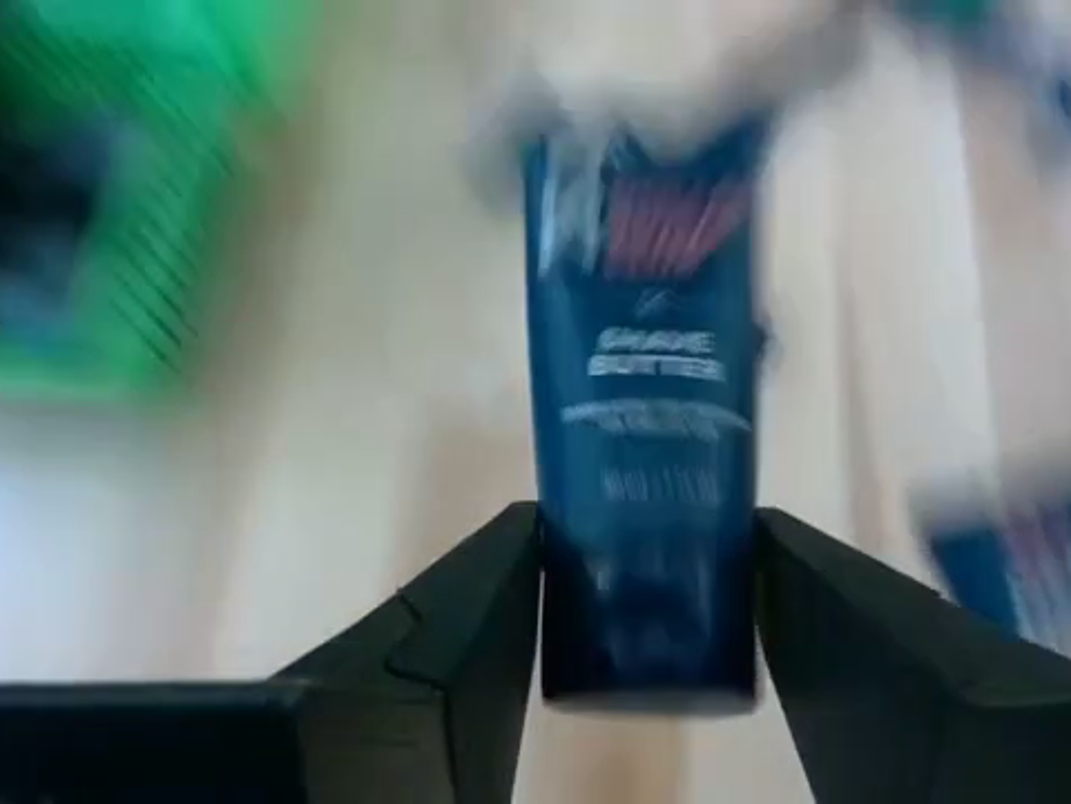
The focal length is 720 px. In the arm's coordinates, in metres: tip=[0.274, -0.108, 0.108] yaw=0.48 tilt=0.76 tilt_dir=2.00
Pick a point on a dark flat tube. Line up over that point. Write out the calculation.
Dark flat tube: pixel (645, 425)
Spot straight below the gripper: (646, 534)
Gap right in the picture ≈ -0.003 m
Gap up in the picture ≈ 0.009 m
Picture right, in the arm's axes = (cos(yaw), sin(yaw)) = (cos(0.48), sin(0.48)) = (0.887, 0.462)
Picture up, in the arm's axes = (-sin(yaw), cos(yaw)) = (-0.462, 0.887)
Move = gap right × picture right + gap up × picture up = -0.003 × (0.887, 0.462) + 0.009 × (-0.462, 0.887) = (-0.007, 0.007) m
New position = tip + move = (0.274, -0.108) + (-0.007, 0.007) = (0.267, -0.101) m
Distance to move = √((-0.007)² + 0.007²) = 0.010 m
Lined up already (within 0.02 m)? 0.010 < 0.02, so yes
